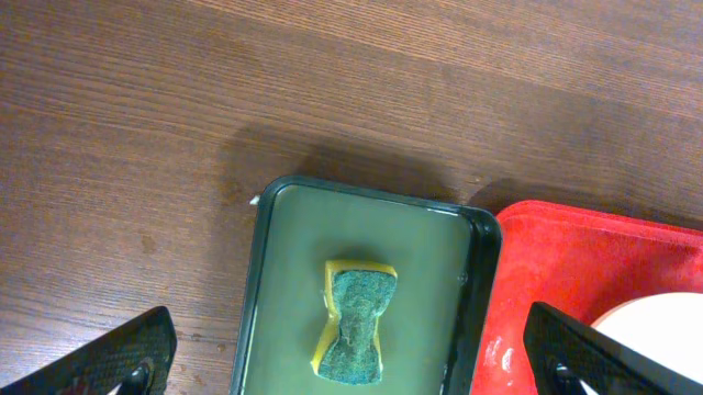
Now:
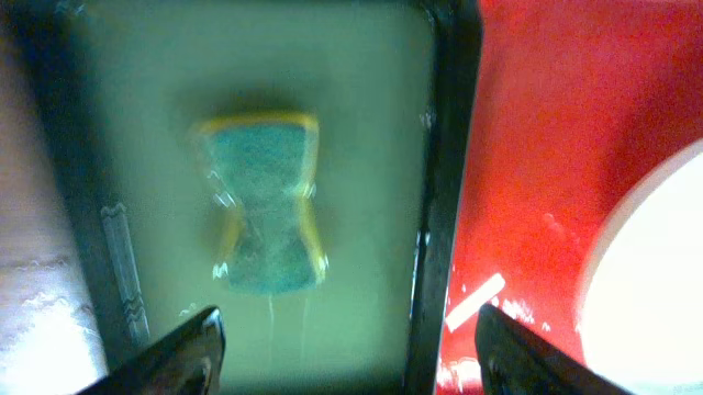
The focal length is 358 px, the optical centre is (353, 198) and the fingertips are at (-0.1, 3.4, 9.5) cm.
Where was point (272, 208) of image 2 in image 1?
[366, 323]
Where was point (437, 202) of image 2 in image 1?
[465, 337]
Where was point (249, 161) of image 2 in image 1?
[359, 291]
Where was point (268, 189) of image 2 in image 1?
[366, 310]
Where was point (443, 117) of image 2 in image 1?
[473, 281]
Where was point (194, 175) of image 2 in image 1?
[313, 294]
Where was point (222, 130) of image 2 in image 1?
[344, 269]
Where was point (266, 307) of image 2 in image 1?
out of view
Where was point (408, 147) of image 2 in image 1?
[446, 297]
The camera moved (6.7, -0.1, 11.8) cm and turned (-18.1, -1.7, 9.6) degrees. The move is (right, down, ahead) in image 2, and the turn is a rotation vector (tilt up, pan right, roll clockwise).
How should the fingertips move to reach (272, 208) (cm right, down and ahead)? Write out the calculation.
Same point in image 1: (366, 323)
Lens distortion: small
Corrected for the turn = (366, 323) rotated by (18.1, 1.7, -9.6) degrees = (386, 201)
Disparity in x = 386 − 272 = 114 px
Pixels from centre = 386 − 353 = 33 px
Depth = (focal length × move right − pixels from centre × move ahead) ÷ disparity = (358 × 6.7 − 33 × 11.8) ÷ 114 = (2398.6 − 389.4) ÷ 114 = 2009.2 ÷ 114 = 17.6 cm
Right of the camera = (x − centre x) × depth ÷ focal length = (272 − 353) × 17.6 ÷ 358 = -4.0 cm
Down from the camera = (y − centre y) × depth ÷ focal length = (208 − 198) × 17.6 ÷ 358 = 0.5 cm
Offset = (right, down, depth) − fingertips = (-4.0, 0.5, 17.6) − (-0.1, 3.4, 9.5) = (-3.9, -2.9, 8.1) cm
Would closing now pinch that exact spot? no
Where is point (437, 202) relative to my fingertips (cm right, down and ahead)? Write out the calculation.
Same point in image 1: (465, 337)
Lens distortion: small
Corrected for the turn = (465, 337) rotated by (18.1, 1.7, -9.6) degrees = (481, 199)
Disparity in x = 481 − 437 = 44 px
Pixels from centre = 481 − 353 = 128 px
Depth = (focal length × move right − pixels from centre × move ahead) ÷ disparity = (358 × 6.7 − 128 × 11.8) ÷ 44 = (2398.6 − 1510.4) ÷ 44 = 888.2 ÷ 44 = 20.2 cm
Right of the camera = (x − centre x) × depth ÷ focal length = (437 − 353) × 20.2 ÷ 358 = 4.7 cm
Down from the camera = (y − centre y) × depth ÷ focal length = (202 − 198) × 20.2 ÷ 358 = 0.2 cm
Offset = (right, down, depth) − fingertips = (4.7, 0.2, 20.2) − (-0.1, 3.4, 9.5) = (4.8, -3.2, 10.7) cm
Would closing now pinch that exact spot? no
